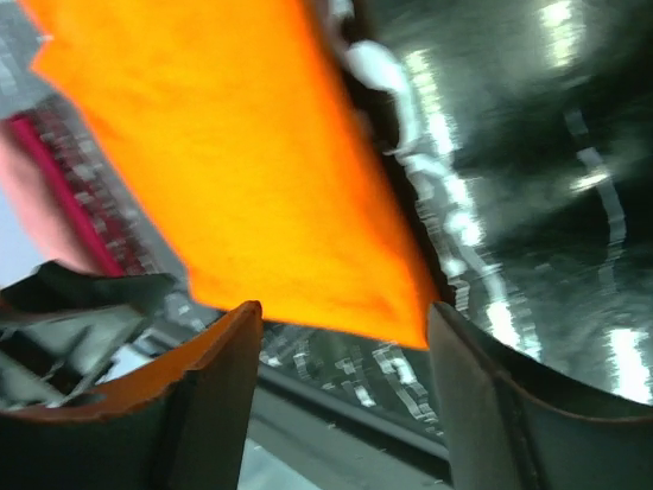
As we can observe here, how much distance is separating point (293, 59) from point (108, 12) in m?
0.109

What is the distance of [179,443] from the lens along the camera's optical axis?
3.04 inches

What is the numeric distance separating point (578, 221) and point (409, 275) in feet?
0.198

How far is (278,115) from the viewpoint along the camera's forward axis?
6.40 inches

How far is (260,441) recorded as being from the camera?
1.673 ft

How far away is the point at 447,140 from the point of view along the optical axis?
0.134 metres

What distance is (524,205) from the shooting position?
0.414ft

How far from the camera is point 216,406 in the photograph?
9.8 centimetres

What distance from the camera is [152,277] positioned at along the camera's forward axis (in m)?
0.377

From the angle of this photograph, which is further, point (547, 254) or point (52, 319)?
point (52, 319)

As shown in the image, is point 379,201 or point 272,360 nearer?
point 379,201

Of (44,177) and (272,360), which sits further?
(44,177)

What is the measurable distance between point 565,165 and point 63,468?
0.379 ft

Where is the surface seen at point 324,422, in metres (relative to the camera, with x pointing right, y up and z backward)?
(-0.001, -0.128, -0.332)

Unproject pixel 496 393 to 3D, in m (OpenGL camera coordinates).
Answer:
(0.029, -0.026, -0.078)

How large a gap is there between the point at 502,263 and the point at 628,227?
0.040 m

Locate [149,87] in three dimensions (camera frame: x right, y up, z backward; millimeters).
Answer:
(-82, 73, -218)

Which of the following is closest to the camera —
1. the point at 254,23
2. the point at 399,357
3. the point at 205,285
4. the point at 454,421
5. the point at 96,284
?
the point at 454,421

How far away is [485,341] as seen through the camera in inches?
4.11

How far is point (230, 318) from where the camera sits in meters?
0.127

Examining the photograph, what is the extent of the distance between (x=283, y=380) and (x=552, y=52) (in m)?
0.305

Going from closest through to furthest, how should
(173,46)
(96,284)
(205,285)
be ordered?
(173,46) → (205,285) → (96,284)
